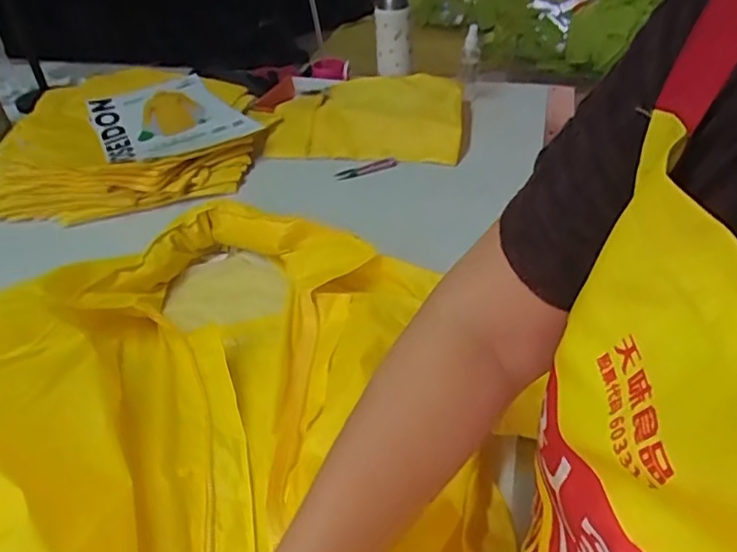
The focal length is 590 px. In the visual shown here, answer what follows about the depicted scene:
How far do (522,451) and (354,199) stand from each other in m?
0.554

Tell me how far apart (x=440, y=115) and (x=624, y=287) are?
2.831 ft

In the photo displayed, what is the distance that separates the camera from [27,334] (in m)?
0.518

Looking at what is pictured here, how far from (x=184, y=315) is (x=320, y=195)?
0.329m

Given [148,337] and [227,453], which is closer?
[227,453]

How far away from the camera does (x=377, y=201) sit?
99.5 centimetres

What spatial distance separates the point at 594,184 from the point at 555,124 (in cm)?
91.7

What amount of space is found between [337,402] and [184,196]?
0.529 metres

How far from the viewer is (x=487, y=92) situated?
1.213 meters

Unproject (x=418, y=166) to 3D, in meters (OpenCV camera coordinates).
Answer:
(0.085, -0.188, 1.001)

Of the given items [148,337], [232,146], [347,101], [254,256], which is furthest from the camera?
[347,101]

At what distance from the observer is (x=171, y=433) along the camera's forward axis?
0.530m

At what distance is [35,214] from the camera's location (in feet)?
2.869

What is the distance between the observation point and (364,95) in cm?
111.3

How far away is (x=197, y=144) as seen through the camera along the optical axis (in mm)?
977

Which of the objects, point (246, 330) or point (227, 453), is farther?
point (246, 330)

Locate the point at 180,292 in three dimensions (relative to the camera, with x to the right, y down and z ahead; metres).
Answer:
(-0.224, 0.019, 0.699)

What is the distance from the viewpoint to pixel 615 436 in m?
0.218

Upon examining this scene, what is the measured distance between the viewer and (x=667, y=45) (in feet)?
0.791

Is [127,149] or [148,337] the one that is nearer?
[148,337]

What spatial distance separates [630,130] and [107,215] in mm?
796

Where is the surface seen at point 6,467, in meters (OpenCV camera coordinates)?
(-0.247, 0.131, 0.399)

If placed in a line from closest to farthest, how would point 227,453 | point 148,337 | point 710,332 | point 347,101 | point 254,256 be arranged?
point 710,332 → point 227,453 → point 148,337 → point 254,256 → point 347,101
